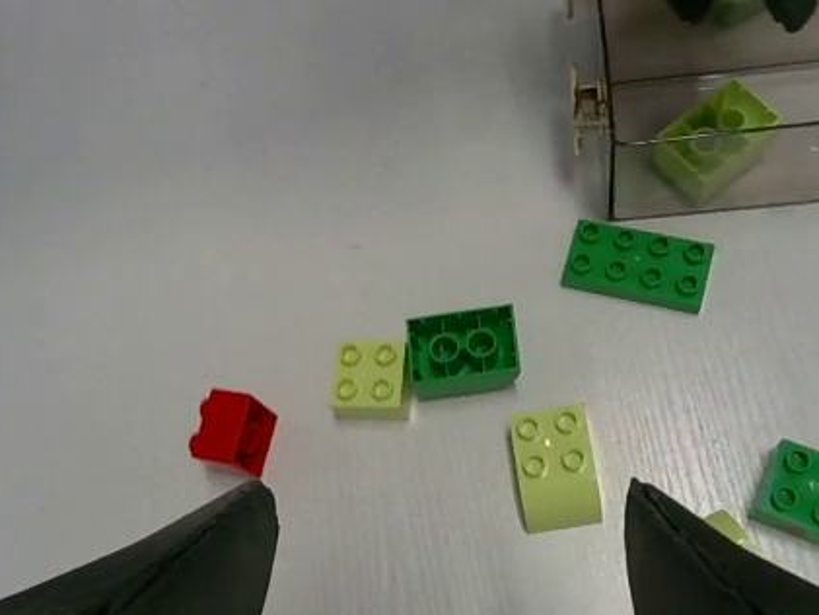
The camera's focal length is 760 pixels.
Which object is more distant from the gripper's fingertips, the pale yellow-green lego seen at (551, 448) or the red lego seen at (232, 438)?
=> the red lego
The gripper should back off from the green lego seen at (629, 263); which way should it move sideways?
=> left
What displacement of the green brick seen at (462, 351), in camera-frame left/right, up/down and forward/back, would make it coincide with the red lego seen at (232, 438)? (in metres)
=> left 0.10 meters, down 0.04 meters, back 0.01 meters
